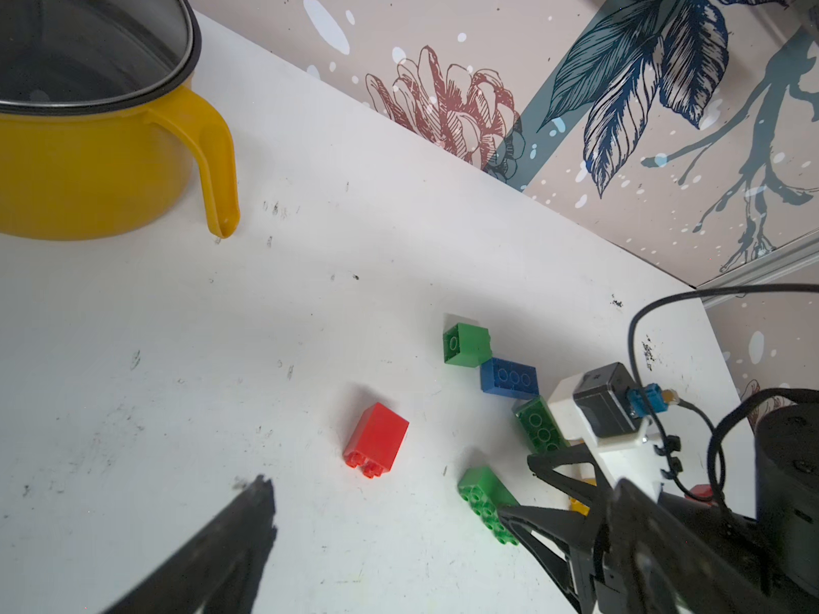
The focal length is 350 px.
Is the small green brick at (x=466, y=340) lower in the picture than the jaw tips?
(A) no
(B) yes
A

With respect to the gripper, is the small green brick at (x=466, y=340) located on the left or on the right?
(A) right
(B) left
A

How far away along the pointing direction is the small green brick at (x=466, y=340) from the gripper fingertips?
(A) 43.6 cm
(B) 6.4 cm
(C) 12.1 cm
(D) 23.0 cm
D

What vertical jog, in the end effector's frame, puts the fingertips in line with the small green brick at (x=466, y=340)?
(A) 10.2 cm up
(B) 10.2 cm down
B

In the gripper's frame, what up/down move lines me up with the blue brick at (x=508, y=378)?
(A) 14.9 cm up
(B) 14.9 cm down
B

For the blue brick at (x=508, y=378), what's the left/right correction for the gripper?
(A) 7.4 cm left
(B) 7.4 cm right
B

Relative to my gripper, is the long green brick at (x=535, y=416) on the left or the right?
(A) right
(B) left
A

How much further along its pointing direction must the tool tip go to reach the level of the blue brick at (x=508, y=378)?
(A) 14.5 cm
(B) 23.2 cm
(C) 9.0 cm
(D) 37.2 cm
B

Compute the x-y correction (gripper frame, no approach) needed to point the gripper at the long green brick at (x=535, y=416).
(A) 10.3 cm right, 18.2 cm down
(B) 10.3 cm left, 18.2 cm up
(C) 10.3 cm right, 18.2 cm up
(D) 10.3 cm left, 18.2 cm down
A

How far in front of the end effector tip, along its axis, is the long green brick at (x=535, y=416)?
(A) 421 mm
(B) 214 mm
B

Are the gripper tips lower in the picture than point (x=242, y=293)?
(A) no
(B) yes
B

